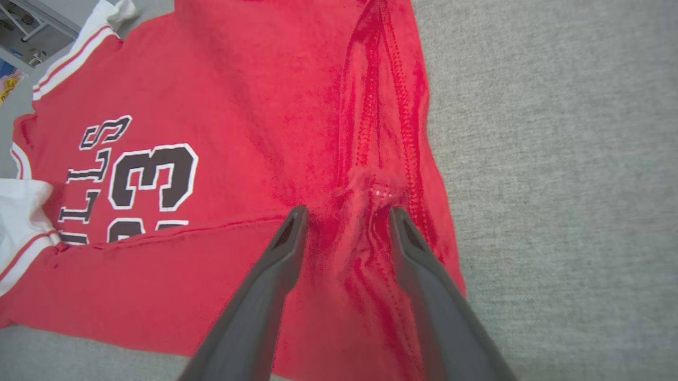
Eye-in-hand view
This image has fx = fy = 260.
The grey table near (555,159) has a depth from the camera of 10 cm.
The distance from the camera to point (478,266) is 10 cm.
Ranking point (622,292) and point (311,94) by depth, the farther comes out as point (311,94).
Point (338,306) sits 11 cm from the camera.
